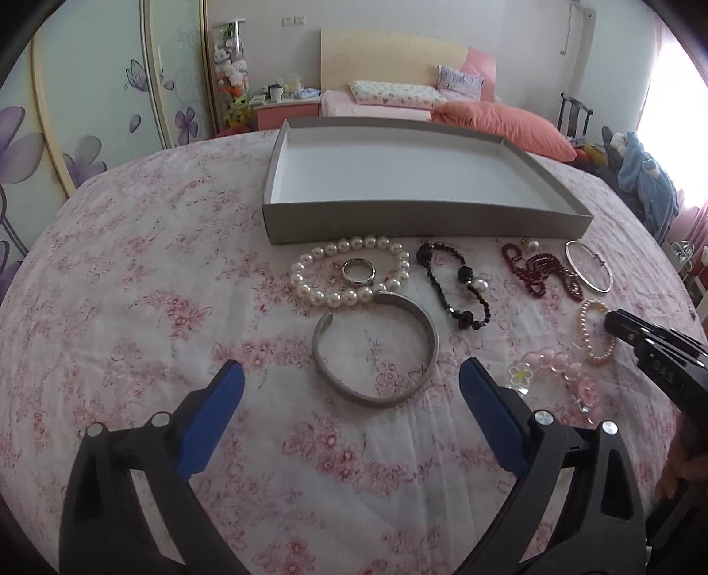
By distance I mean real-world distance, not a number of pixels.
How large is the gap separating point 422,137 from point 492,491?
38.3 centimetres

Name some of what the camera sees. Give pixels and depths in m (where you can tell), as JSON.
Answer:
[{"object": "empty grey tray", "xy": [425, 220], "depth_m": 0.187}, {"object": "white pearl bracelet", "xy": [328, 299]}, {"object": "silver ring", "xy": [359, 270]}, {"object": "black bead bracelet", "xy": [456, 285]}, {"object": "wide silver cuff", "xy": [375, 349], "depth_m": 0.142}]

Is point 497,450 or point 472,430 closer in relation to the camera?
point 497,450

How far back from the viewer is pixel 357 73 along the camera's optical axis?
1572 mm

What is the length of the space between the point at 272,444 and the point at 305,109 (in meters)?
1.954

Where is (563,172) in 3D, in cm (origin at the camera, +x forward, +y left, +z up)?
(36.6, -40.0, 22.1)

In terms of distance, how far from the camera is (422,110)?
1.467m

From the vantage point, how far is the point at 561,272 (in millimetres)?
184

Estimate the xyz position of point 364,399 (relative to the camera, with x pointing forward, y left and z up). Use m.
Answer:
(0.122, -0.006, -0.053)

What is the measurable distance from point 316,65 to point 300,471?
2.296 meters

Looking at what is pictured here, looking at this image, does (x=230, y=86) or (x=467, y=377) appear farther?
(x=230, y=86)

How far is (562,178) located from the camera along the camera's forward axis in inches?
13.46

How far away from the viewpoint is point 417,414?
120 millimetres

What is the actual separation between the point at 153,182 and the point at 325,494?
373mm

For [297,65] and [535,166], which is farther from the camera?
[297,65]

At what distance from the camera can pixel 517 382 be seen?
0.399ft

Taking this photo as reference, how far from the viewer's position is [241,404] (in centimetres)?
11.8

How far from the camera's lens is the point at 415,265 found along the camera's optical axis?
183mm
